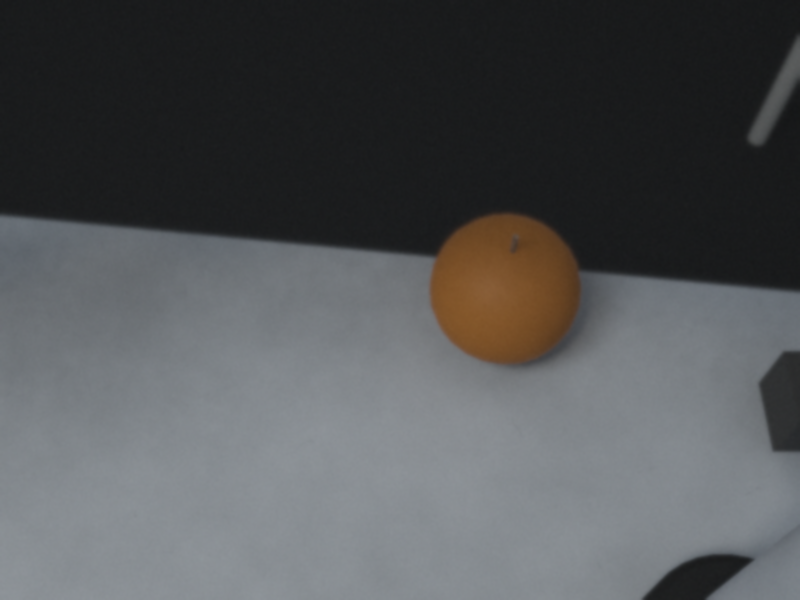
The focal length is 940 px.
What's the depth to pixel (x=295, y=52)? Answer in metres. Somewhere near 1.6 m.
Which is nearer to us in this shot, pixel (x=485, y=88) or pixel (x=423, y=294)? Pixel (x=423, y=294) sits closer.
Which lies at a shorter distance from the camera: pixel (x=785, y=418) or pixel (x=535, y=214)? Pretty sure it's pixel (x=785, y=418).
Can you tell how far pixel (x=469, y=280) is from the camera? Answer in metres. Around 0.4 m.
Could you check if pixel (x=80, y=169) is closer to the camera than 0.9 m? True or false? false
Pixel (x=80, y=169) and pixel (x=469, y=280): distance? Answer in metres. The distance is about 1.2 m.
